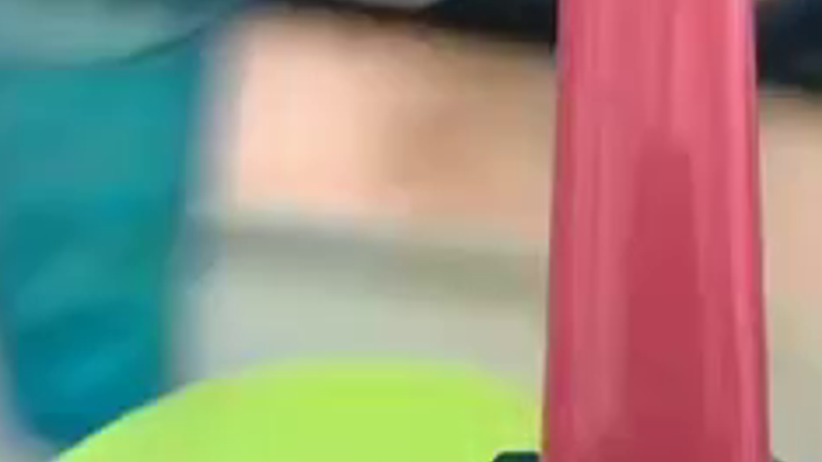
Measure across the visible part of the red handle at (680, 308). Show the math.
Physical span ≈ 1.6 cm
Edge pixels: (550, 308), (760, 308)
Span in pixels = 760 - 550 = 210 px
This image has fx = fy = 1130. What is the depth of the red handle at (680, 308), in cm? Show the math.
Depth = focal length · physical span / span in pixels = 1130 · 1.6 / 210 = 8.6 cm
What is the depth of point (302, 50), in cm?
56.5
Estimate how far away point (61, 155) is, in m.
0.282
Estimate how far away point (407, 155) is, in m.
0.522
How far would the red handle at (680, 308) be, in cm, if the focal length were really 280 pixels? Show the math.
Depth = focal length · physical span / span in pixels = 280 · 1.6 / 210 = 2.1 cm
